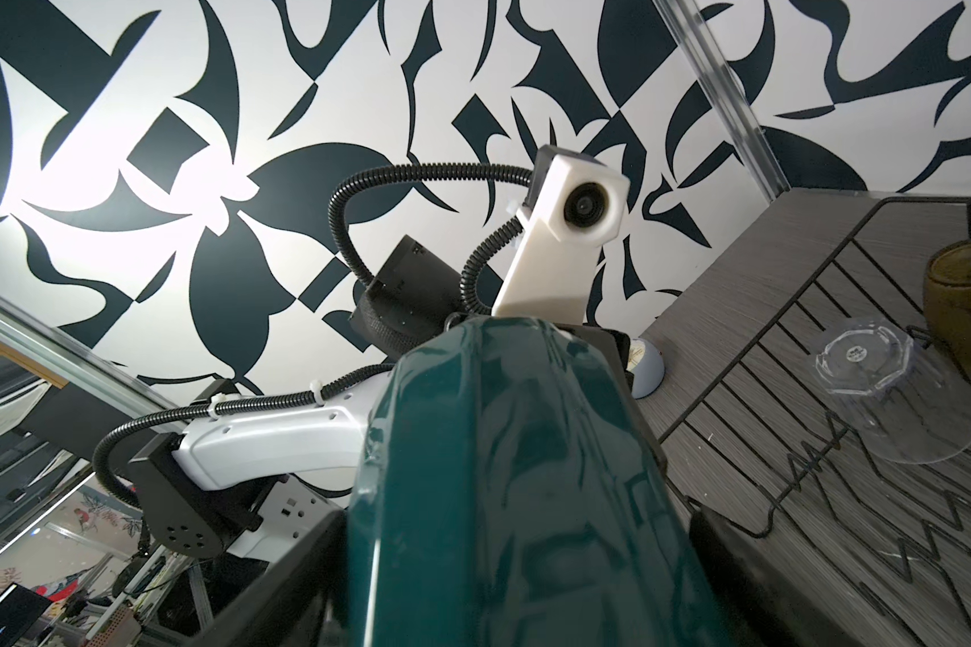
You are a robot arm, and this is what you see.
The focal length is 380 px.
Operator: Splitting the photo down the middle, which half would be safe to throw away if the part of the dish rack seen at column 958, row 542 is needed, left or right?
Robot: left
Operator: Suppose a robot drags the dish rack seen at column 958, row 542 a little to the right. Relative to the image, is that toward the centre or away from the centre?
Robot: away from the centre
